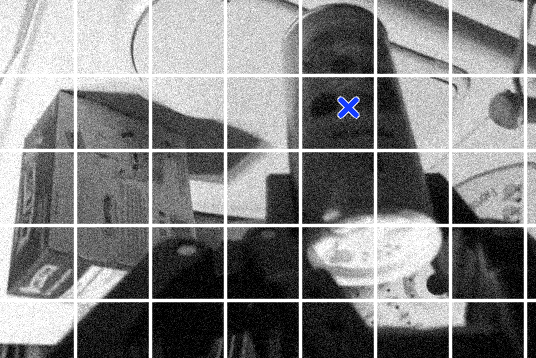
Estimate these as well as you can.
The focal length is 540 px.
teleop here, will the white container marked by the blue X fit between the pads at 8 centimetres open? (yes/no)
Yes
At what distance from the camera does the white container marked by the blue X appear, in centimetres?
Roughly 16.1 centimetres.
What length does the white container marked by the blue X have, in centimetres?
Roughly 9.7 centimetres.
